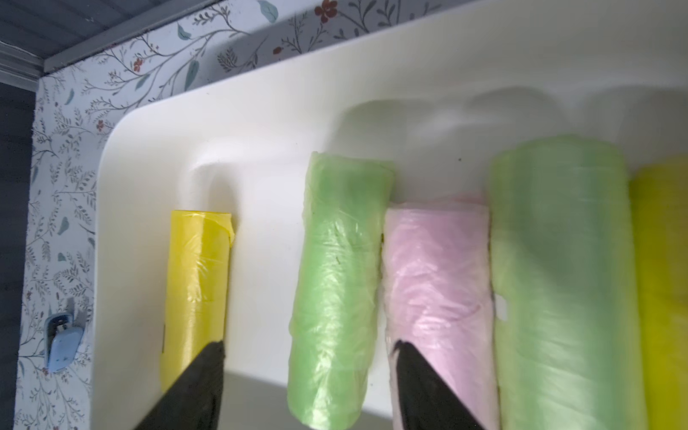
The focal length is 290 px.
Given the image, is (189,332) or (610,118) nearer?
(610,118)

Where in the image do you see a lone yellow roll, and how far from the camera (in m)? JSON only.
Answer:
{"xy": [197, 276], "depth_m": 0.203}

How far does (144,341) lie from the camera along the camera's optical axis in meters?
0.214

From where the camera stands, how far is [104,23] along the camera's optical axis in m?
0.331

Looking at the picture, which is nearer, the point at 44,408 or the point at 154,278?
the point at 154,278

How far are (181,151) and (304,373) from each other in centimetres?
18.4

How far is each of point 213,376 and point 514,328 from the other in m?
0.123

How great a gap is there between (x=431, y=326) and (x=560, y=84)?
0.424 feet

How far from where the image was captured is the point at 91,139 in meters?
0.327

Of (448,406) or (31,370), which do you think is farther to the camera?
(31,370)

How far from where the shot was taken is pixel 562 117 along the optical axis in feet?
0.525

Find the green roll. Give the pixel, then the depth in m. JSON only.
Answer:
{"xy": [336, 281], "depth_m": 0.152}

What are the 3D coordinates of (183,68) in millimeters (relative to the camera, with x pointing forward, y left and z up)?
(269, 165, 140)

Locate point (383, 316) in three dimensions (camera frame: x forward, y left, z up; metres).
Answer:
(0.180, -0.022, -0.056)

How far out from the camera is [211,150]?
0.767 feet

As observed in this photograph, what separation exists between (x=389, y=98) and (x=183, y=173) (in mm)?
184

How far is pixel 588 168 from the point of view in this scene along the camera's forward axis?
12.1 cm

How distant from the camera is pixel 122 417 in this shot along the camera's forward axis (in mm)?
201

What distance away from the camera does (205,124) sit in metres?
0.198
